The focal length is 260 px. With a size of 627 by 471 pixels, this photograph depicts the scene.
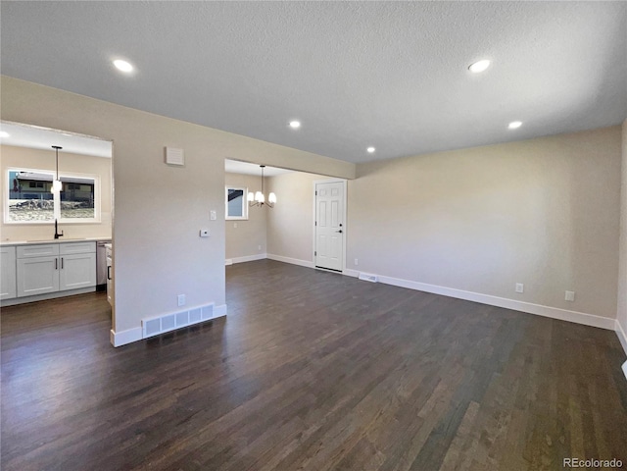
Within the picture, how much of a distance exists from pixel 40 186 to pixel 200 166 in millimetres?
3495

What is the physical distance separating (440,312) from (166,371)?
11.5 feet

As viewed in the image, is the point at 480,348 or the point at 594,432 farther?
the point at 480,348

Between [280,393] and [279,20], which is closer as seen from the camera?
[279,20]

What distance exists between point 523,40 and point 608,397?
8.90 feet

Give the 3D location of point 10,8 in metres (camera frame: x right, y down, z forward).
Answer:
(-1.65, -1.23, 1.42)

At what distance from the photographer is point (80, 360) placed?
2.47 metres

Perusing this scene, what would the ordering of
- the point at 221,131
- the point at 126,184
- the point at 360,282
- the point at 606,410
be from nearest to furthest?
the point at 606,410, the point at 126,184, the point at 221,131, the point at 360,282

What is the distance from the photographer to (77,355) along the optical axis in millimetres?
2551

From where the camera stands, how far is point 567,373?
237 cm

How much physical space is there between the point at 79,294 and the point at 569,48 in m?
6.60

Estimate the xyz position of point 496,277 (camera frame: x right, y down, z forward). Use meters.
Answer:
(2.87, 0.65, 4.11)

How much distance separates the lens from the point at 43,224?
4.52 metres

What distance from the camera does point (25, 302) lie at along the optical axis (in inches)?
156

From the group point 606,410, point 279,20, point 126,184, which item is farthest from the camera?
point 126,184

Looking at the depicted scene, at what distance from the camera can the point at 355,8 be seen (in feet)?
4.58

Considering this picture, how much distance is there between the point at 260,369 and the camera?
238cm

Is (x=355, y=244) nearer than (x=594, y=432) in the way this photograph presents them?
No

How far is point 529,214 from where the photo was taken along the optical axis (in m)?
3.77

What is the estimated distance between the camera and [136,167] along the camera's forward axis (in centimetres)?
282

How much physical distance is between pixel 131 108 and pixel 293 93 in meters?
1.76

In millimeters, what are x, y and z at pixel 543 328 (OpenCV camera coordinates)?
(2914, 1174, 3318)

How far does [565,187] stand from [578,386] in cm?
257
